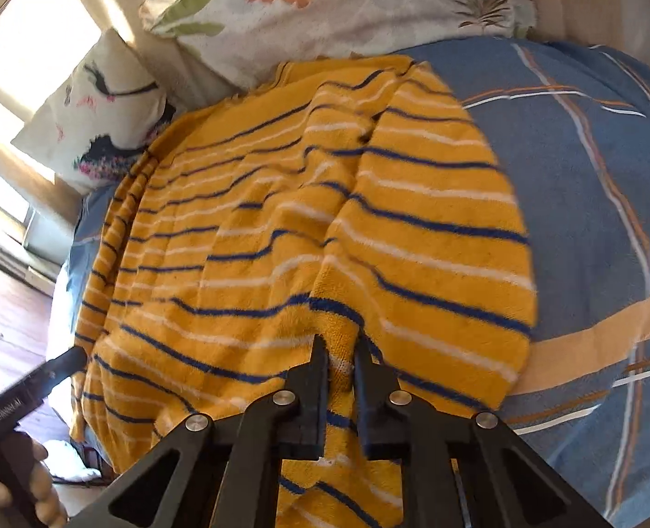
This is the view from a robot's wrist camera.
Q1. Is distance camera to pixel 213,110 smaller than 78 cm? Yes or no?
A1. yes

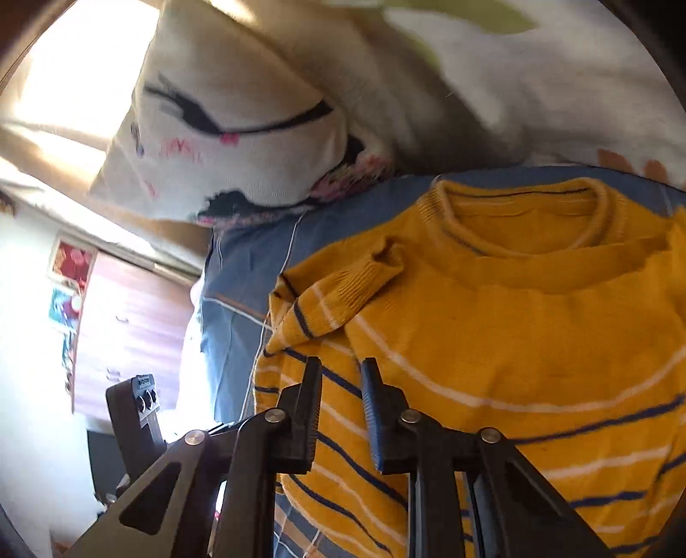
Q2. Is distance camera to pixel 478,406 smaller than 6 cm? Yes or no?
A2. no

